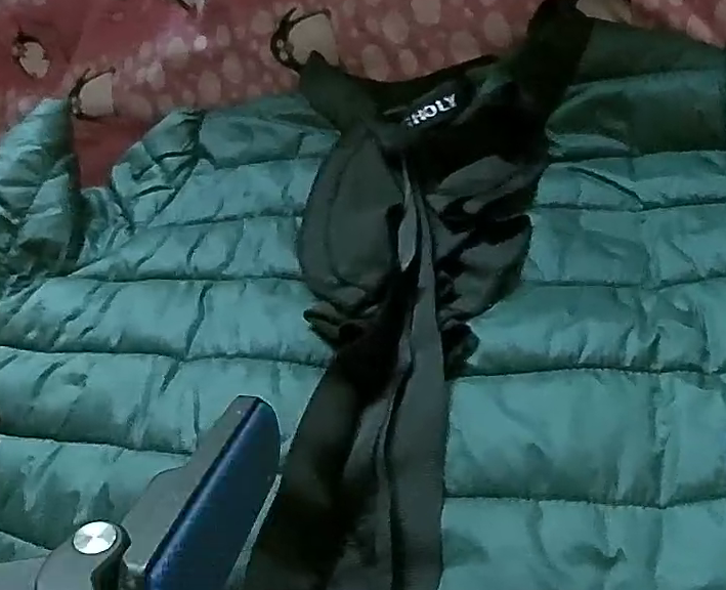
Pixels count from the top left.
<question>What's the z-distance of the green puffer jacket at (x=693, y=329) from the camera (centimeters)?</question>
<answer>~20.7 cm</answer>
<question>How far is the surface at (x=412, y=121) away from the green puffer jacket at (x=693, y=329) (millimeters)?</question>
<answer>~211 mm</answer>
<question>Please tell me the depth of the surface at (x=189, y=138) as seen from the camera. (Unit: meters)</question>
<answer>~0.405 m</answer>
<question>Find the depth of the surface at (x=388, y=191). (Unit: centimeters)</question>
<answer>~32.5 cm</answer>
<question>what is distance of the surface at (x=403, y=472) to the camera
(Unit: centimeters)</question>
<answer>~19.7 cm</answer>
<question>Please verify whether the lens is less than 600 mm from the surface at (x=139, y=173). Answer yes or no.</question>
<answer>yes</answer>
